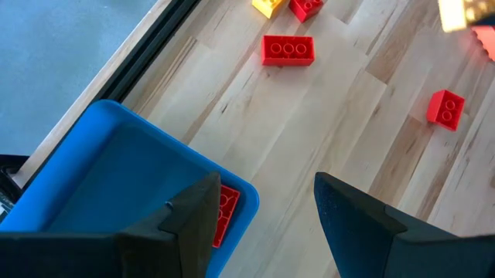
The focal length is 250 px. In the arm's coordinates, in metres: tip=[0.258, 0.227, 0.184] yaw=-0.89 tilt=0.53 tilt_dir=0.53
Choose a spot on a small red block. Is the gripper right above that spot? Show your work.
Small red block: at (445, 107)
Going straight down, the gripper lands at: (248, 184)
Gap right in the picture ≈ 0.264 m
Gap up in the picture ≈ 0.100 m
Picture right, in the arm's axes = (cos(yaw), sin(yaw)) = (cos(-0.89), sin(-0.89)) = (0.629, -0.777)
Picture up, in the arm's axes = (-sin(yaw), cos(yaw)) = (0.777, 0.629)
Move = gap right * picture right + gap up * picture up = 0.264 * (0.629, -0.777) + 0.100 * (0.777, 0.629) = (0.244, -0.142) m
New position = tip + move = (0.258, 0.227) + (0.244, -0.142) = (0.502, 0.085) m
Distance to move = sqrt(0.244^2 + (-0.142)^2) = 0.282 m
Lined up (within 0.02 m)? 0.282 >= 0.02, so no
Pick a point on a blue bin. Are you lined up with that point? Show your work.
Blue bin: at (119, 167)
Going straight down, the gripper lands at: (248, 184)
Gap right in the picture ≈ -0.148 m
Gap up in the picture ≈ 0.019 m
Picture right, in the arm's axes = (cos(yaw), sin(yaw)) = (cos(-0.89), sin(-0.89)) = (0.629, -0.777)
Picture up, in the arm's axes = (-sin(yaw), cos(yaw)) = (0.777, 0.629)
Move = gap right * picture right + gap up * picture up = -0.148 * (0.629, -0.777) + 0.019 * (0.777, 0.629) = (-0.078, 0.127) m
New position = tip + move = (0.258, 0.227) + (-0.078, 0.127) = (0.180, 0.354) m
Distance to move = sqrt((-0.078)^2 + 0.127^2) = 0.149 m
Lined up (within 0.02 m)? 0.149 >= 0.02, so no
